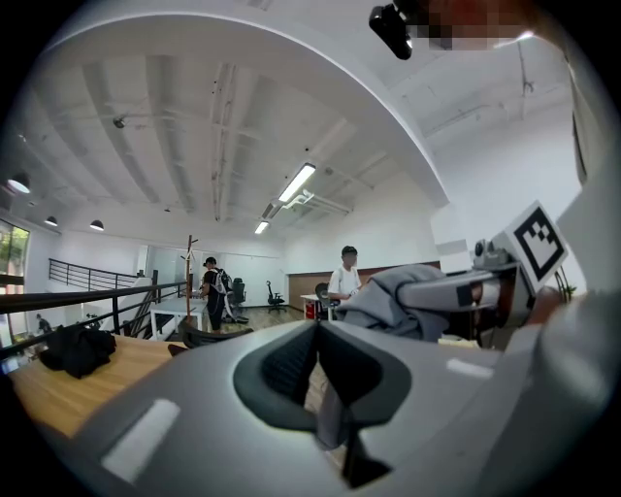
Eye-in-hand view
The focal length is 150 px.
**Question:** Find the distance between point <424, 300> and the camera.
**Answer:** 0.12 meters

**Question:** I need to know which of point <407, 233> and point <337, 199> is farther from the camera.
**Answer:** Point <337, 199>

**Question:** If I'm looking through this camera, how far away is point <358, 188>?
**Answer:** 3.18 meters

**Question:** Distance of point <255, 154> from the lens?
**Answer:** 2.43 meters

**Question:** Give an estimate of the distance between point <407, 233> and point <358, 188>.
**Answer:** 1.52 meters

